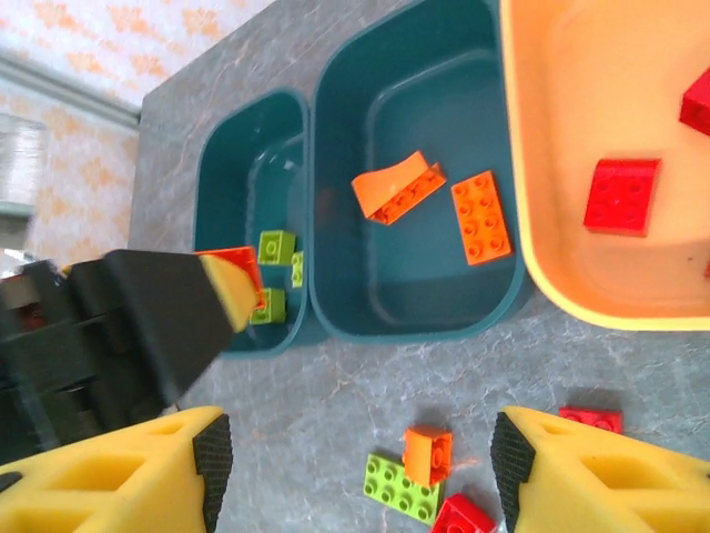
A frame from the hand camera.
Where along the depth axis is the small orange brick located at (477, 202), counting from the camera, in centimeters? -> 31.7 centimeters.
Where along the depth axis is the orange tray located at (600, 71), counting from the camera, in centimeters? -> 28.4 centimeters.
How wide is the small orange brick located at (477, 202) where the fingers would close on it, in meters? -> 0.031 meters.
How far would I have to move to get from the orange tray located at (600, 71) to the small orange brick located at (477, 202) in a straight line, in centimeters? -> 11.5 centimeters.
